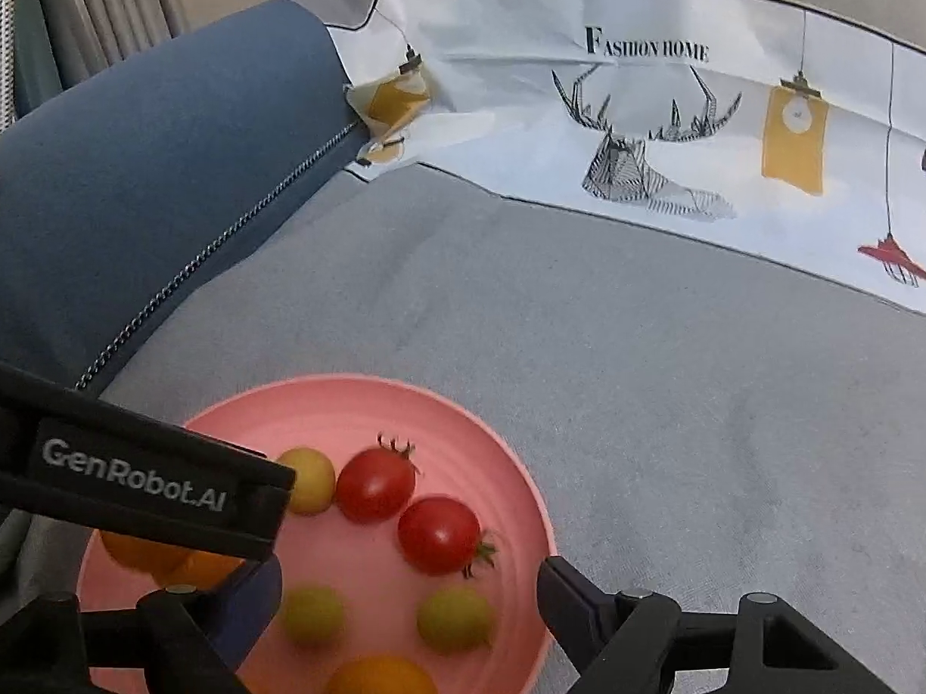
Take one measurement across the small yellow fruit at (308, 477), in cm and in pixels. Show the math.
Actual span ≈ 3.0 cm
Opposite edges: (301, 447), (317, 513)
Span in pixels = √((317 - 301)² + (513 - 447)²) = 68 px
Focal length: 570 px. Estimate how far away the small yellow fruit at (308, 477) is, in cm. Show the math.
Depth = focal length · actual span / span in pixels = 570 · 3.0 / 68 = 25.1 cm
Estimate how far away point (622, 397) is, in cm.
28.0
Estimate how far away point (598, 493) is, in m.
0.246
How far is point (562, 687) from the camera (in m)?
0.192
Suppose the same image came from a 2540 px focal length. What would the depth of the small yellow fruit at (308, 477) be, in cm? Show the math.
Depth = focal length · actual span / span in pixels = 2540 · 3.0 / 68 = 112.1 cm
